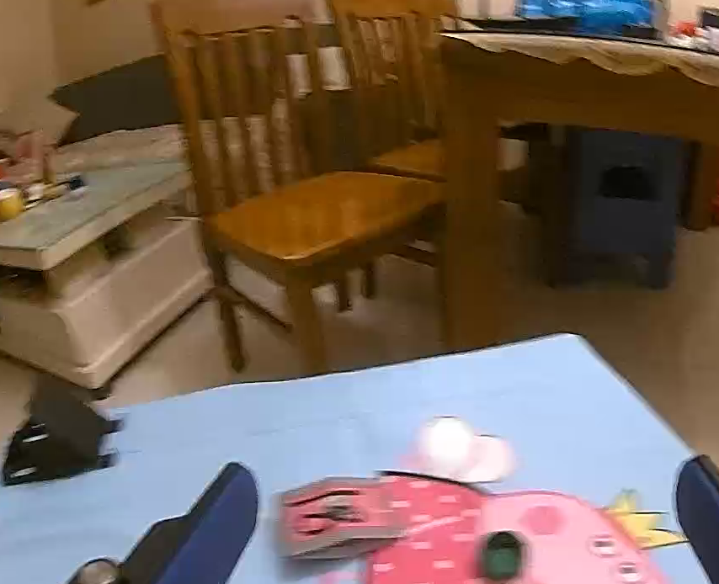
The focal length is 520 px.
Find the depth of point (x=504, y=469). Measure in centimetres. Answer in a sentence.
Point (x=504, y=469) sits about 36.6 centimetres away.

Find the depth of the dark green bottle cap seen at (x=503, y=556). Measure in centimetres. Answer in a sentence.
The dark green bottle cap seen at (x=503, y=556) sits about 28.5 centimetres away.

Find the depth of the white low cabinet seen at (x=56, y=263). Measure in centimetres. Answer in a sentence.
The white low cabinet seen at (x=56, y=263) sits about 118.9 centimetres away.

